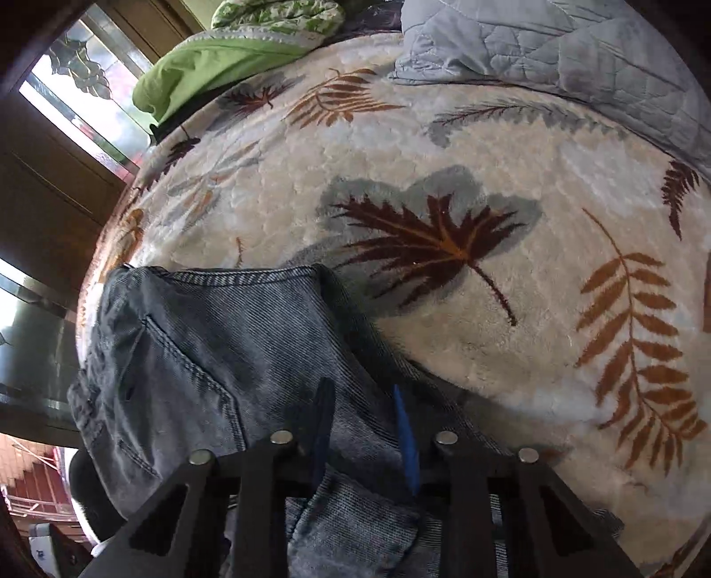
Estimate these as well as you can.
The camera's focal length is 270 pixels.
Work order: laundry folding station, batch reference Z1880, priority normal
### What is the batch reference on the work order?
Z1880

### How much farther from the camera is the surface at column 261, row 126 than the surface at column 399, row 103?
2.0 inches

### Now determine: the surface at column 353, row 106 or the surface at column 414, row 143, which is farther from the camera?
The surface at column 353, row 106

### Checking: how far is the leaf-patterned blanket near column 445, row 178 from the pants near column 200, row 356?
7.7 inches

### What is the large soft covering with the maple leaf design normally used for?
Keeping warm in bed

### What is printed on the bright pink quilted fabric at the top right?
The quilted fabric there is grey, not pink, and has no visible print.

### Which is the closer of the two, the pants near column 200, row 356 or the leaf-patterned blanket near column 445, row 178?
The pants

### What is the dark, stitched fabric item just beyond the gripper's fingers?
A denim garment

